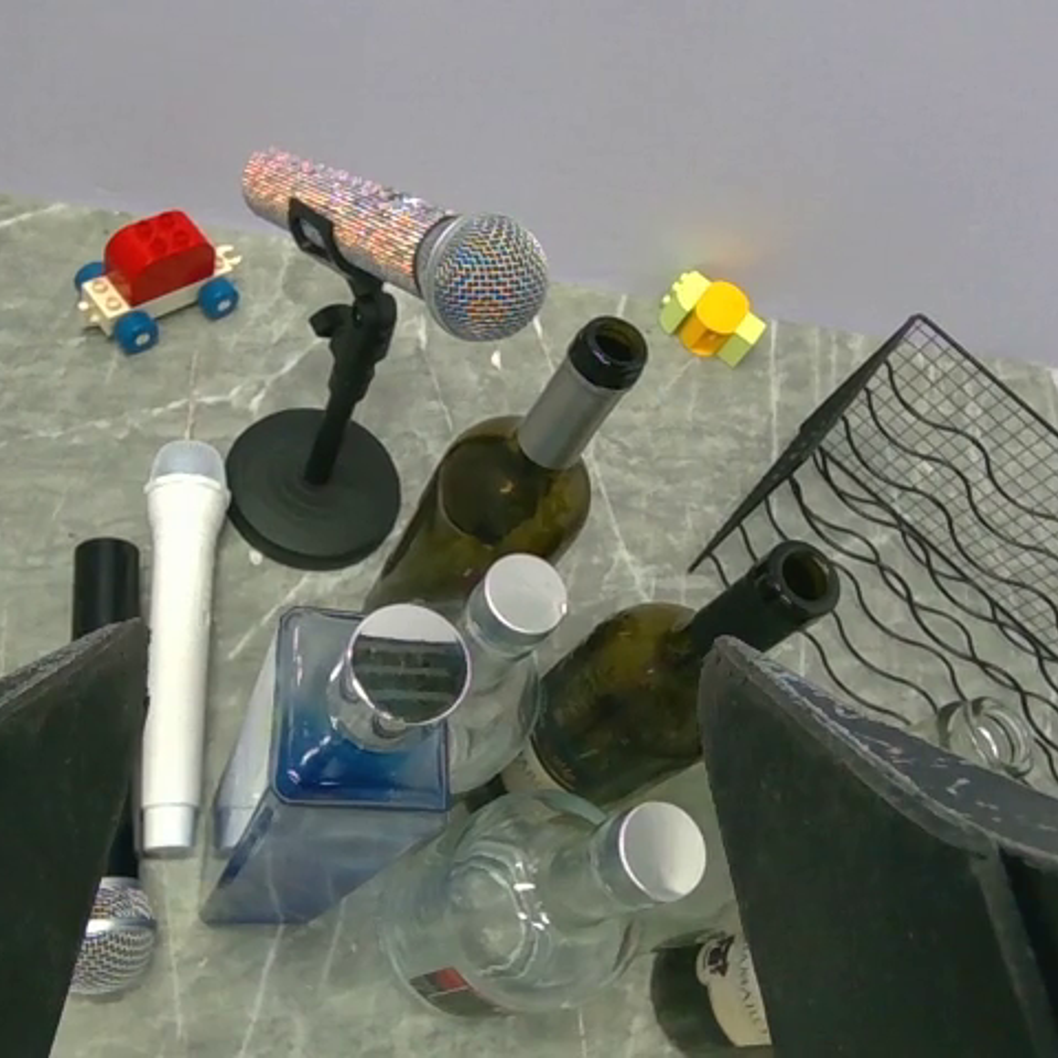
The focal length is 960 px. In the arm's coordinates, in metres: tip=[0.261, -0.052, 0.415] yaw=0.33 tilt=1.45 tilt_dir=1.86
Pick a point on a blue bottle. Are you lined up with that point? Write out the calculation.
Blue bottle: at (336, 776)
Where the gripper would land if lowered vertically: (196, 972)
Error right in the picture ≈ 0.012 m
Error up in the picture ≈ 0.019 m
Picture right, in the arm's axes = (cos(yaw), sin(yaw)) = (cos(0.33), sin(0.33)) = (0.946, 0.324)
Picture up, in the arm's axes = (-sin(yaw), cos(yaw)) = (-0.324, 0.946)
Move = error right × picture right + error up × picture up = 0.012 × (0.946, 0.324) + 0.019 × (-0.324, 0.946) = (0.005, 0.022) m
New position = tip + move = (0.261, -0.052) + (0.005, 0.022) = (0.266, -0.030) m
Length of the move = √(0.005² + 0.022²) = 0.023 m
Lined up (within 0.02 m)? 0.023 ≥ 0.02, so no
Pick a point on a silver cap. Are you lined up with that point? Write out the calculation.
Silver cap: at (406, 660)
Where the gripper would land if lowered vertically: (196, 972)
Error right in the picture ≈ 0.022 m
Error up in the picture ≈ 0.040 m
Picture right, in the arm's axes = (cos(yaw), sin(yaw)) = (cos(0.33), sin(0.33)) = (0.946, 0.324)
Picture up, in the arm's axes = (-sin(yaw), cos(yaw)) = (-0.324, 0.946)
Move = error right × picture right + error up × picture up = 0.022 × (0.946, 0.324) + 0.040 × (-0.324, 0.946) = (0.008, 0.045) m
New position = tip + move = (0.261, -0.052) + (0.008, 0.045) = (0.269, -0.007) m
Length of the move = √(0.008² + 0.045²) = 0.046 m
Lined up (within 0.02 m)? 0.046 ≥ 0.02, so no
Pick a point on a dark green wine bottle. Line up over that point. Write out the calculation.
Dark green wine bottle: at (616, 739)
Where the gripper would land if lowered vertically: (196, 972)
Error right in the picture ≈ 0.151 m
Error up in the picture ≈ 0.079 m
Picture right, in the arm's axes = (cos(yaw), sin(yaw)) = (cos(0.33), sin(0.33)) = (0.946, 0.324)
Picture up, in the arm's axes = (-sin(yaw), cos(yaw)) = (-0.324, 0.946)
Move = error right × picture right + error up × picture up = 0.151 × (0.946, 0.324) + 0.079 × (-0.324, 0.946) = (0.117, 0.124) m
New position = tip + move = (0.261, -0.052) + (0.117, 0.124) = (0.378, 0.072) m
Length of the move = √(0.117² + 0.124²) = 0.170 m
Lined up before moving (within 0.02 m)? 0.170 ≥ 0.02, so no
